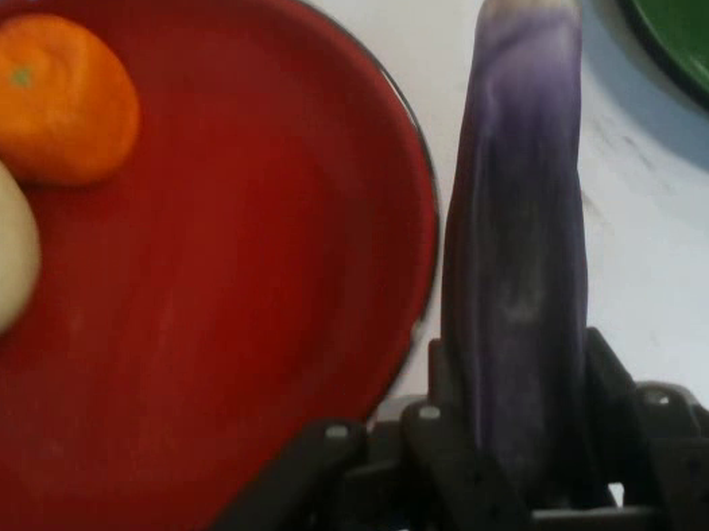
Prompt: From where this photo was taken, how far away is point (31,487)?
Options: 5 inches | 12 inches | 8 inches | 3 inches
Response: 12 inches

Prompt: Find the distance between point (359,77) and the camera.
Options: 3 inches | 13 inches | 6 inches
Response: 13 inches

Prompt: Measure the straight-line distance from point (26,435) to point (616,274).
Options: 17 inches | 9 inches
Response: 9 inches

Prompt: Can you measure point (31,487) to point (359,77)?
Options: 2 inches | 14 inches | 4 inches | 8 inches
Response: 8 inches

